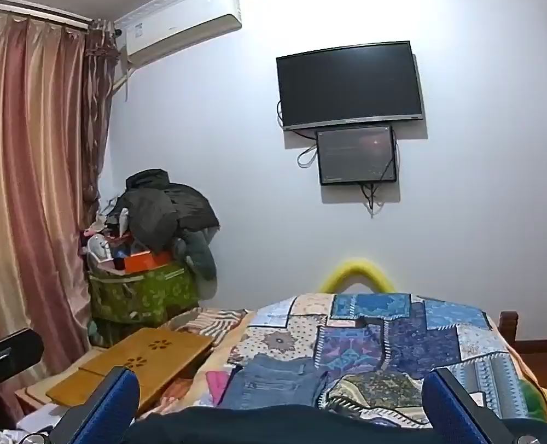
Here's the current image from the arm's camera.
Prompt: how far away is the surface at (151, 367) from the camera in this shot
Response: About 35.6 inches from the camera.

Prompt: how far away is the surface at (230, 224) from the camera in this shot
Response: About 80.9 inches from the camera.

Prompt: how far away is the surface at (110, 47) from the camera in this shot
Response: About 82.5 inches from the camera.

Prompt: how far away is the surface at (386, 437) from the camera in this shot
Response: About 16.6 inches from the camera.

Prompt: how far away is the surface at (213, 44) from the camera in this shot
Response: About 76.9 inches from the camera.

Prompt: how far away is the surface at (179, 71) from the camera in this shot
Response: About 80.9 inches from the camera.

